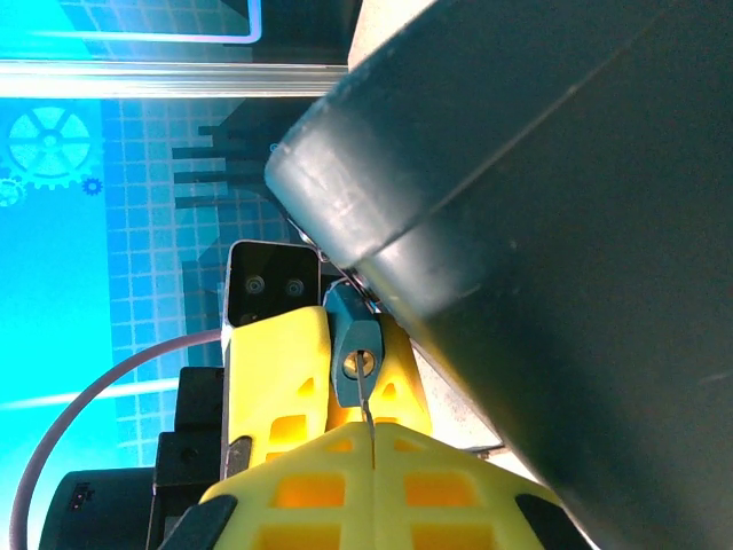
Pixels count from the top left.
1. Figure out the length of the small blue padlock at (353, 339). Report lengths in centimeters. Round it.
3cm
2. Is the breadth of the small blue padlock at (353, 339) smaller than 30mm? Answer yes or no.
Yes
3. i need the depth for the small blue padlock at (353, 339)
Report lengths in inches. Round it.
4in
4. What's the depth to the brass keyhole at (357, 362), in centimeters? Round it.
11cm
